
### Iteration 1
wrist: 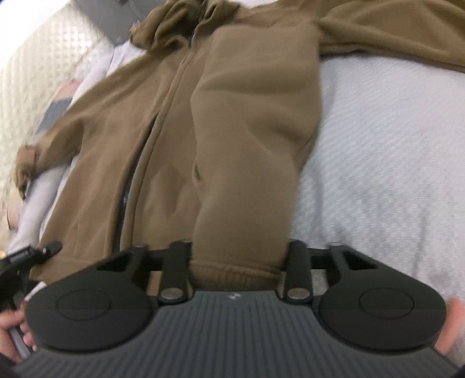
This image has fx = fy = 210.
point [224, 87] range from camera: 16 centimetres

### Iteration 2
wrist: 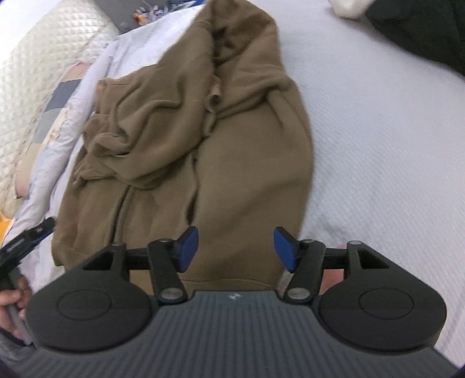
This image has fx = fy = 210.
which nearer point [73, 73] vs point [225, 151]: Point [225, 151]
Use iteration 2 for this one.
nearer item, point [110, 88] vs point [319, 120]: Point [319, 120]
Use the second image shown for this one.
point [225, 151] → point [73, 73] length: 100 centimetres
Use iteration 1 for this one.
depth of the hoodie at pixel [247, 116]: 14 centimetres
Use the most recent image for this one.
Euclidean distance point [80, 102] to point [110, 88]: 28 centimetres
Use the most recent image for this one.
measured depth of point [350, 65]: 28 centimetres
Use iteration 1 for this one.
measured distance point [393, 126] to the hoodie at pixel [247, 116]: 13 centimetres
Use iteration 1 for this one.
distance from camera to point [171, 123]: 27 centimetres
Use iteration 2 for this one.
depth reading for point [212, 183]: 26 centimetres
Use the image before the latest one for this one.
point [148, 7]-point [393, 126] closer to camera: Point [393, 126]
